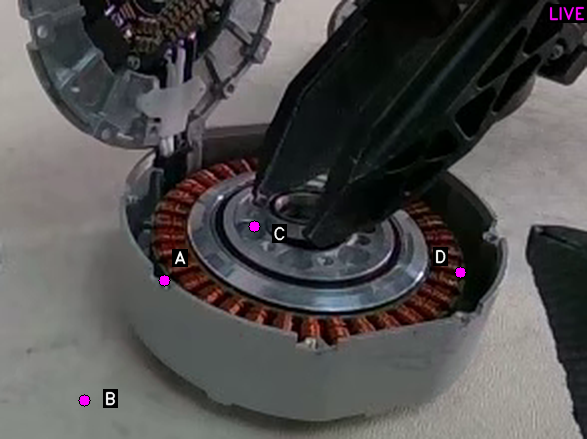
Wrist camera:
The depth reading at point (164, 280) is 15.4 centimeters.
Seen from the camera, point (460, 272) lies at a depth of 17.6 centimeters.
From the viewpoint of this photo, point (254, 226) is 17.7 centimeters away.
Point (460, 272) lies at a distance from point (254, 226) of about 4.5 centimeters.
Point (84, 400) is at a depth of 15.4 centimeters.
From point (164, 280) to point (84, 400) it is 2.9 centimeters.
